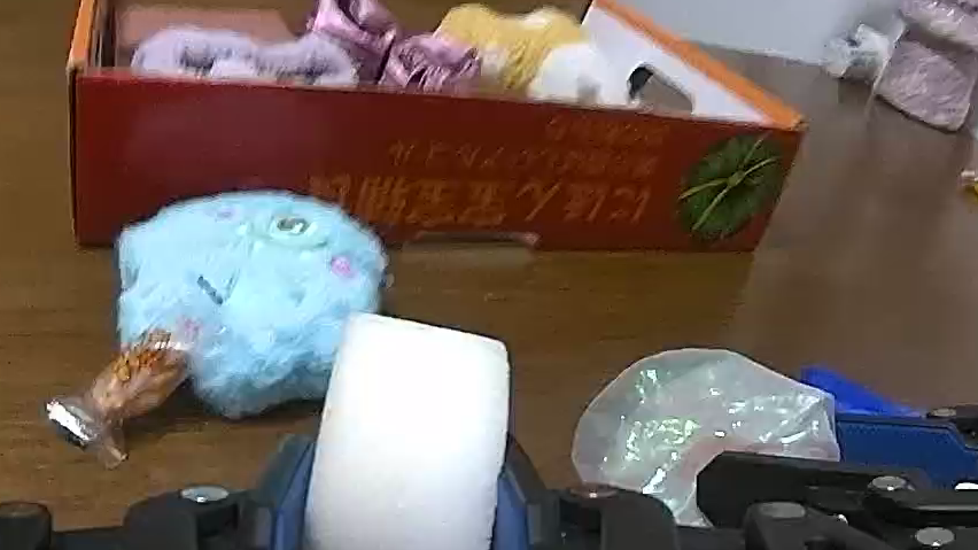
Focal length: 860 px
0.042 m: is the blue plush toy at (x=255, y=279) wider than that? True or false?
Answer:
True.
Depth to the white foam cylinder at (x=414, y=413), please. I need it in meters. Use a full sentence.
Answer:
The camera sees the white foam cylinder at (x=414, y=413) at a depth of 0.13 m.
Q: distance between the red cardboard box at (x=689, y=170) and the blue plush toy at (x=255, y=279) (meters)? Use a full sentence.
Answer:
Taking depth into account, the red cardboard box at (x=689, y=170) and the blue plush toy at (x=255, y=279) are 0.21 m apart.
farther from camera: the red cardboard box at (x=689, y=170) or the blue plush toy at (x=255, y=279)? Use a full sentence.
Answer:
Between the red cardboard box at (x=689, y=170) and the blue plush toy at (x=255, y=279), the more distant from the lens is the red cardboard box.
